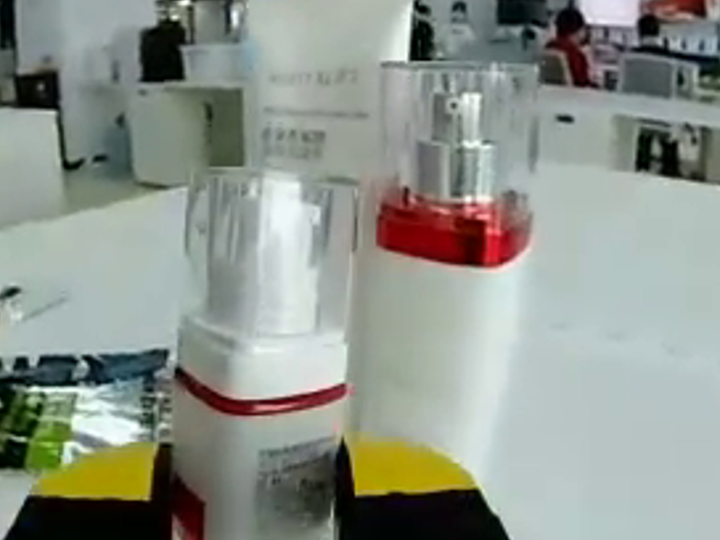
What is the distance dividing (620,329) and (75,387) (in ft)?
1.082

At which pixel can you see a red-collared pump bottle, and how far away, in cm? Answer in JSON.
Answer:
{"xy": [443, 268], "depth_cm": 13.3}

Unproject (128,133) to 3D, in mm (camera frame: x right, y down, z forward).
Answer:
(-1775, -1042, 3963)

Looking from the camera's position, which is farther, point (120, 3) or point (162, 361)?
point (120, 3)

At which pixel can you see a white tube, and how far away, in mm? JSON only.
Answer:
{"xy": [324, 91], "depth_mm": 154}

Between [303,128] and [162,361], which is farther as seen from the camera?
[162,361]

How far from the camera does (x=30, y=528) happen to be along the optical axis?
6.7 centimetres

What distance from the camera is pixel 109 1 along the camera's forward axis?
153.93 inches

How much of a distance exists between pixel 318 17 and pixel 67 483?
136 millimetres

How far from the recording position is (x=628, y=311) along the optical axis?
366 mm

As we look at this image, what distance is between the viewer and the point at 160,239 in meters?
0.502

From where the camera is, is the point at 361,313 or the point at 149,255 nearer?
the point at 361,313

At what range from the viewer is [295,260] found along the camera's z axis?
3.73 inches

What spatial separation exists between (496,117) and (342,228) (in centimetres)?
5.4

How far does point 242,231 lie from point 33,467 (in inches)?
7.34

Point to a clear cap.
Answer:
[268, 258]

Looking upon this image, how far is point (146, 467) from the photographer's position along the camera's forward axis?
9.1 cm

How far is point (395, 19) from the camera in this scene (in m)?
0.142

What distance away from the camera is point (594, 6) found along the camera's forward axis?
4100 mm

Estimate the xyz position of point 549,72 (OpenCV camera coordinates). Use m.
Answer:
(1.372, -1.317, 3.604)
